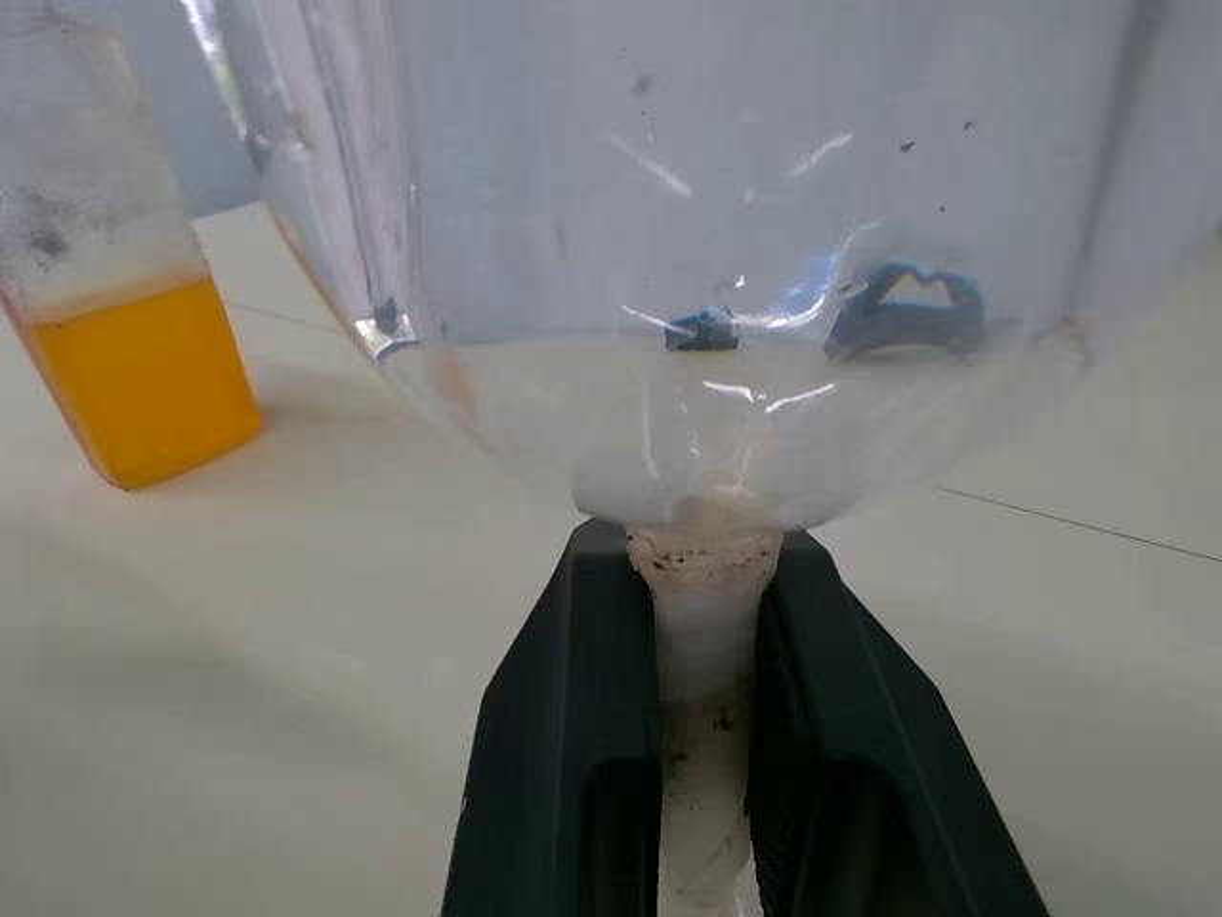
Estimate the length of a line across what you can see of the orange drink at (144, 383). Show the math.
True span ≈ 6.1 cm
Edge pixels: (118, 304), (175, 477)
Span in the image = √((175 − 118)² + (477 − 304)²) = 182 px
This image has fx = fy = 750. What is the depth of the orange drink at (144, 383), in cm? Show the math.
Distance from the camera = focal length × true span ÷ span in the image = 750 × 6.1 ÷ 182 = 25.1 cm
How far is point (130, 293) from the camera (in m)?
0.232
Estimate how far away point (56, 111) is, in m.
0.208
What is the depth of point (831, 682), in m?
0.063
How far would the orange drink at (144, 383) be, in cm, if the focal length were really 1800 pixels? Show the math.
Distance from the camera = focal length × true span ÷ span in the image = 1800 × 6.1 ÷ 182 = 60.3 cm
